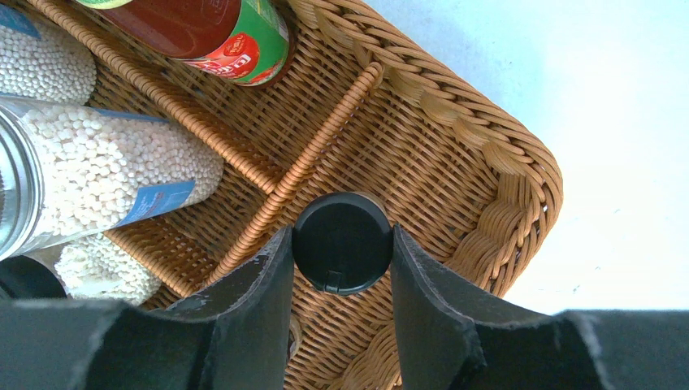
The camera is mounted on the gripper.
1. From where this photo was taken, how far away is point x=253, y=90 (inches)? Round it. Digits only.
10
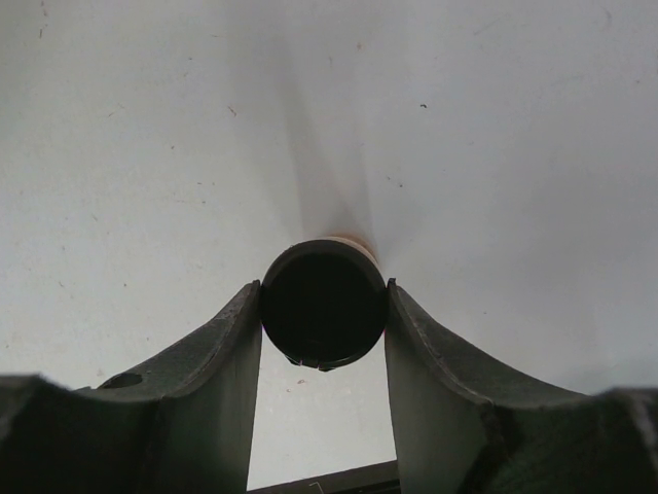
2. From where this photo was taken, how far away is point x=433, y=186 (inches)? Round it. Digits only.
9
